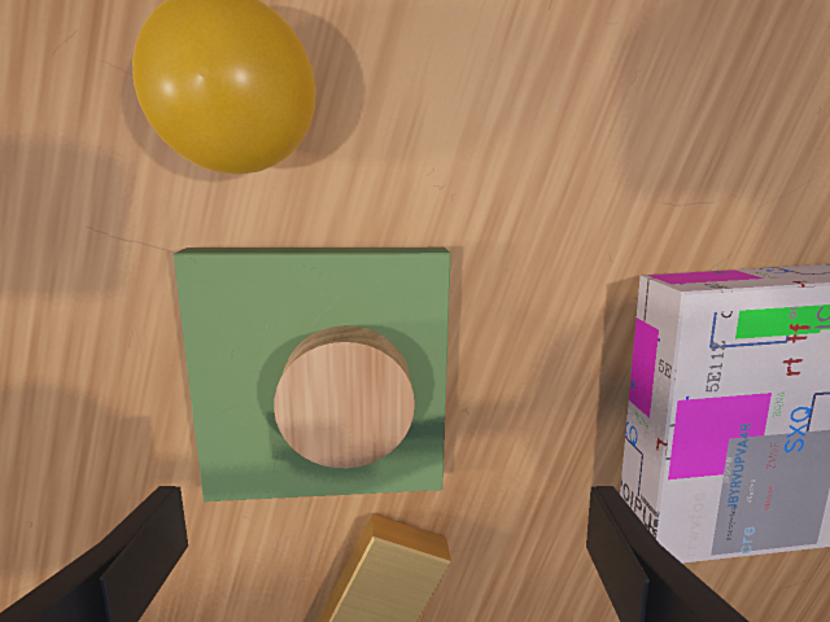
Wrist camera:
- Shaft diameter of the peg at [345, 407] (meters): 0.041 m
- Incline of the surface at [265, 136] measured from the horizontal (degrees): 50°
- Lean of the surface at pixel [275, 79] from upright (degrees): 49°
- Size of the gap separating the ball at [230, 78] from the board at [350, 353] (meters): 0.024 m
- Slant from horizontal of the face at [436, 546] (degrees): 90°
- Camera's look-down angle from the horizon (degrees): 73°
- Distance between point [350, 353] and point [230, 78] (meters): 0.075 m
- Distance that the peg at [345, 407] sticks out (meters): 0.016 m
